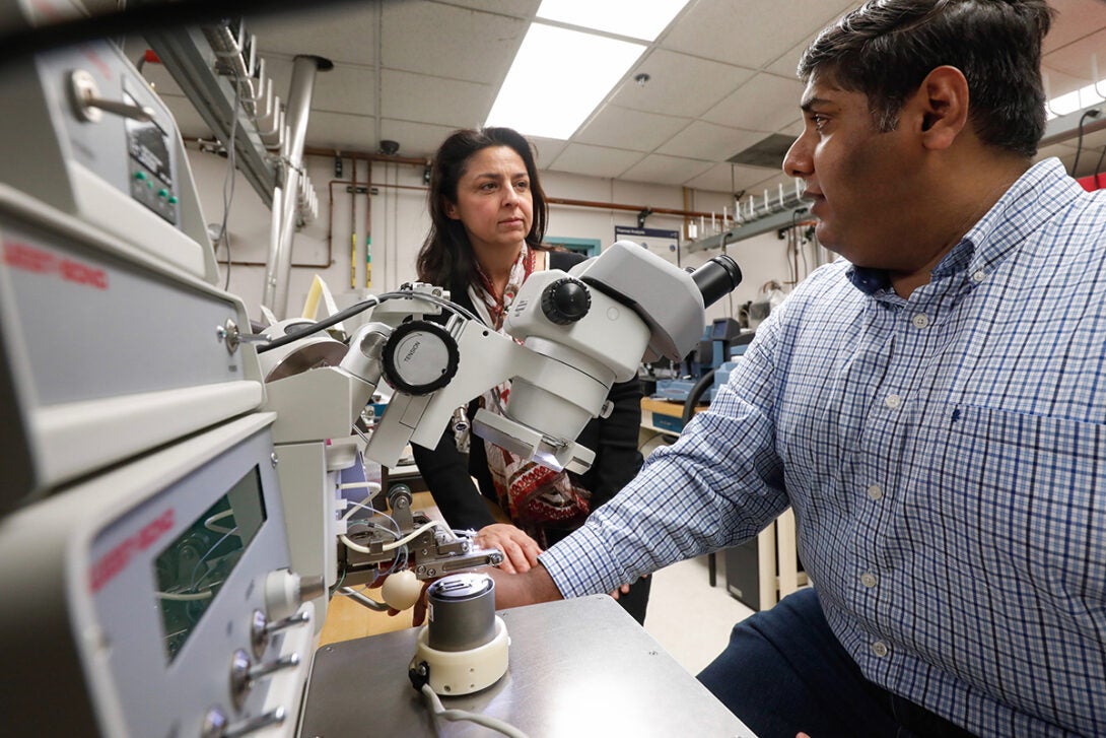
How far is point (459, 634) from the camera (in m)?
0.49
